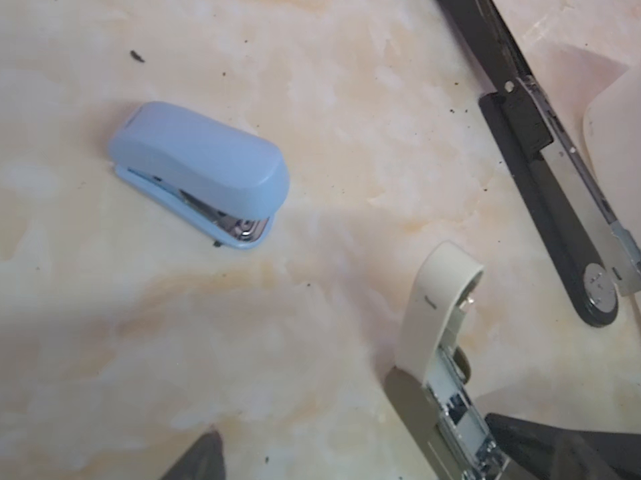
(1) How long is the small blue stapler @ x=216, y=174 at its longest point?
[A] 0.090 m
[B] 0.057 m
Solution: B
(2) Width across the small blue stapler @ x=216, y=174, please.
[A] 0.039 m
[B] 0.027 m
Solution: A
(3) Which is further off, the small beige stapler @ x=430, y=399 or the long black stapler @ x=542, y=157?
[A] the long black stapler
[B] the small beige stapler
Solution: A
